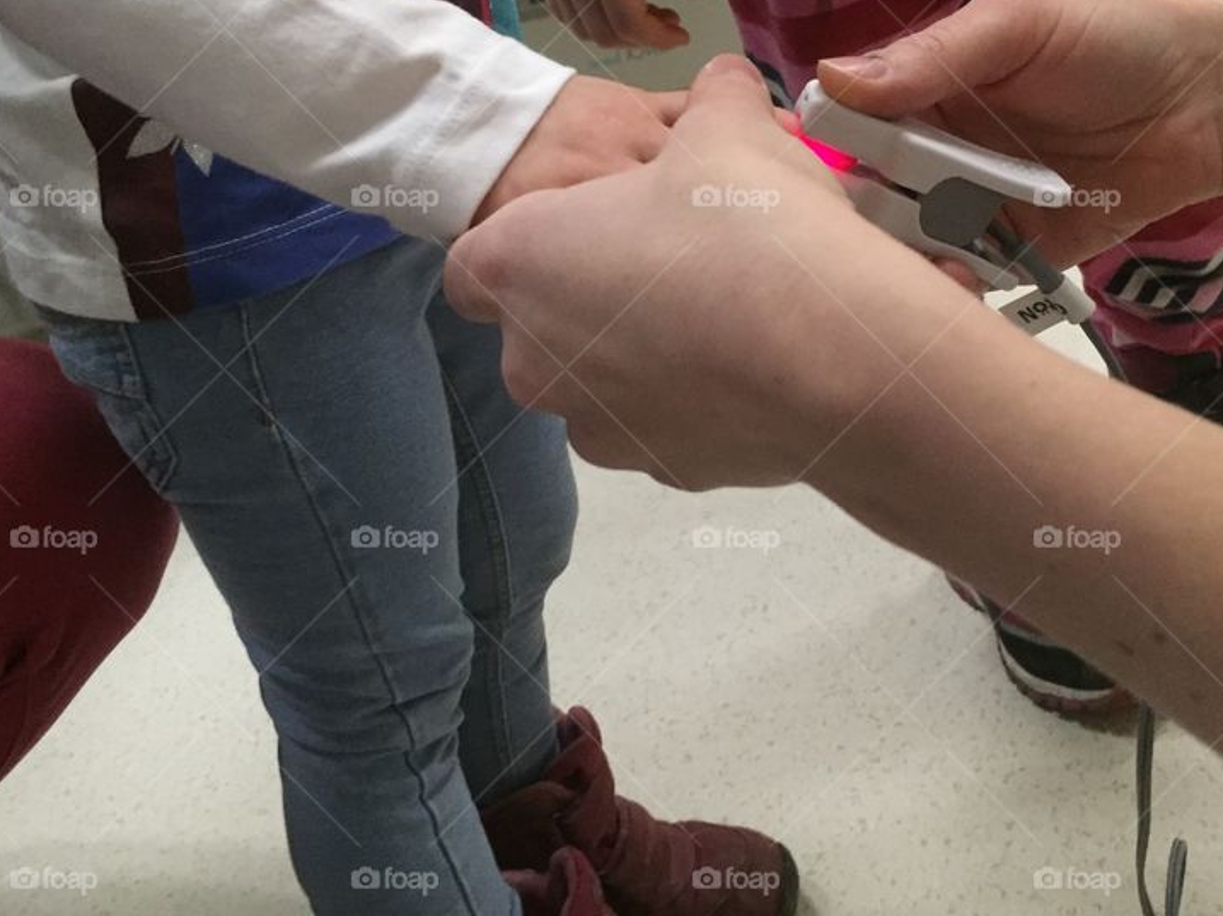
(1) Guess how far the white pulse oximeter clip is from the lens. Use millimeters.
Solution: 328 mm.
(2) Where along the depth axis is pixel (993, 413), counting from the camera (millimeters)?
Solution: 266 mm.
(3) Nearer to camera: pixel (422, 137), or pixel (74, 485)?
Solution: Pixel (422, 137).
(4) Estimate the distance between the camera and pixel (608, 362). Use millimeters.
Solution: 297 mm.
